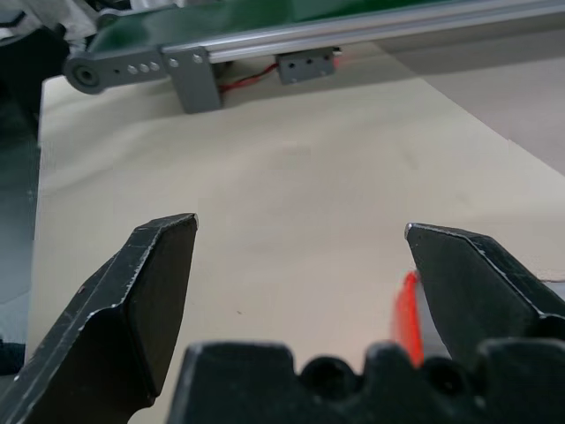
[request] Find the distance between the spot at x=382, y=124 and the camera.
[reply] approximately 12.0 inches
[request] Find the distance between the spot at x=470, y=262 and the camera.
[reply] approximately 2.9 inches
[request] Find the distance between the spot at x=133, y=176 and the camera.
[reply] approximately 11.8 inches
